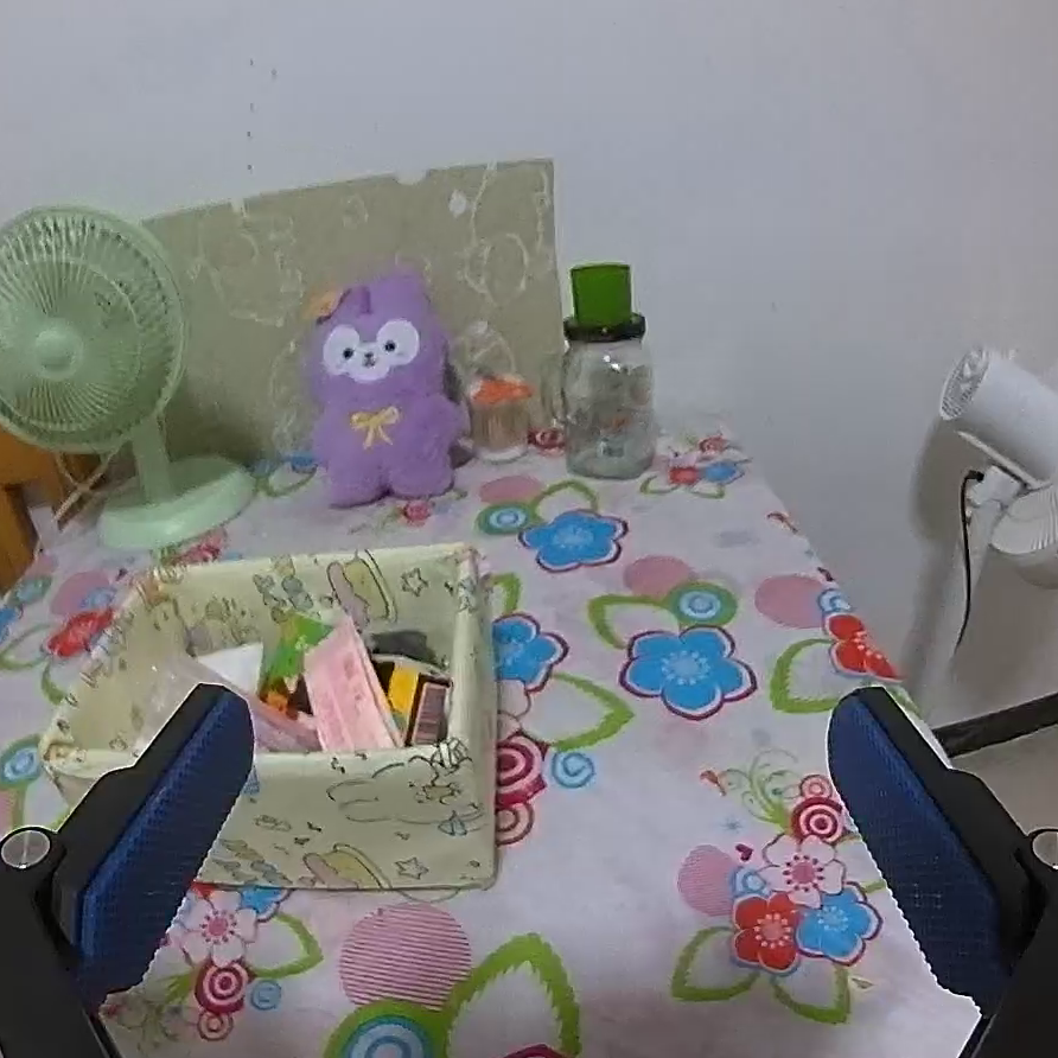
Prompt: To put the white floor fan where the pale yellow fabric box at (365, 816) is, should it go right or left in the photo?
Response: left

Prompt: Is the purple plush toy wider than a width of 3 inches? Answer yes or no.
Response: yes

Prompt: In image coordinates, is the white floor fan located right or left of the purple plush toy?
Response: right

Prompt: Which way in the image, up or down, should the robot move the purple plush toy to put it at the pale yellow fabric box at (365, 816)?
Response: down

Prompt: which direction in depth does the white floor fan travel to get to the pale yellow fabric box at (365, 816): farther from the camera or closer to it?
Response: closer

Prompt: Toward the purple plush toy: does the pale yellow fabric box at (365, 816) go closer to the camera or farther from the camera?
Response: farther

